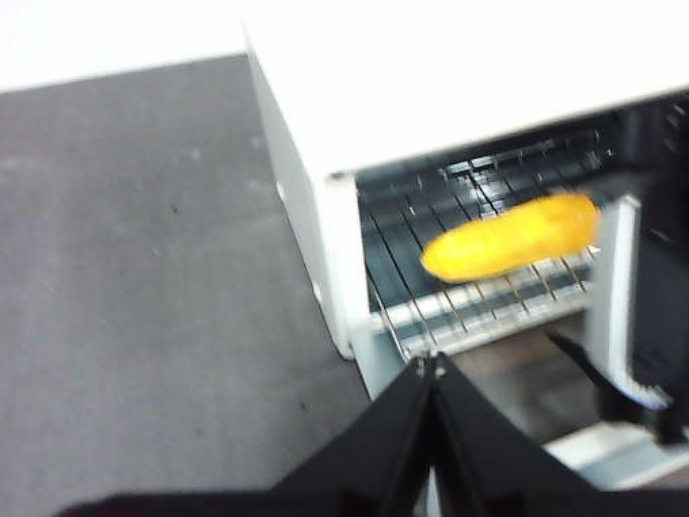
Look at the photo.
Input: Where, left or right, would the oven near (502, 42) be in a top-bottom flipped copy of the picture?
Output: right
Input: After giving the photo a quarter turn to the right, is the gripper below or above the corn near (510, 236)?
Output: above
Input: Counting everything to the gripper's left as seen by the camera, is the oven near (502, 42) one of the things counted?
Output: no
